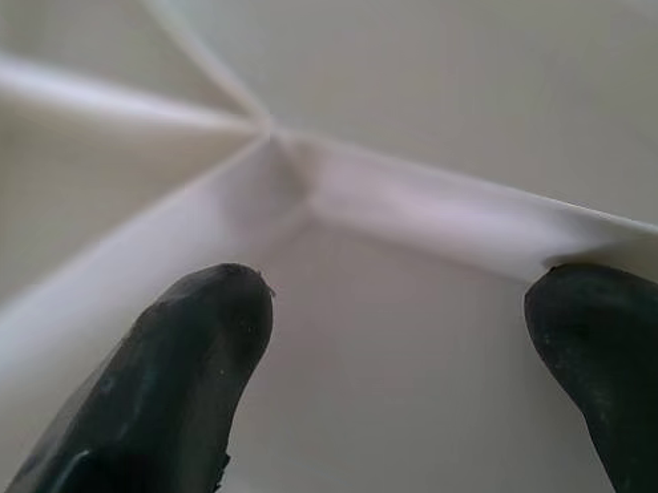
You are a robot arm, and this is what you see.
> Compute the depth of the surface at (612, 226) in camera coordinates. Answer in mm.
The surface at (612, 226) has a depth from the camera of 86 mm.
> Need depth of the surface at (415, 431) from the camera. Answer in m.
The estimated depth of the surface at (415, 431) from the camera is 0.094 m.
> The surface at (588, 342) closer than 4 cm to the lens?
No
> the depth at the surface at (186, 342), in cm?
The distance from the camera to the surface at (186, 342) is 6.9 cm.
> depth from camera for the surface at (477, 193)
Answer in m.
Measured from the camera, the surface at (477, 193) is 0.096 m away.
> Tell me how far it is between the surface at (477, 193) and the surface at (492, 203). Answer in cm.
A straight line from the surface at (477, 193) to the surface at (492, 203) would be 0.3 cm long.
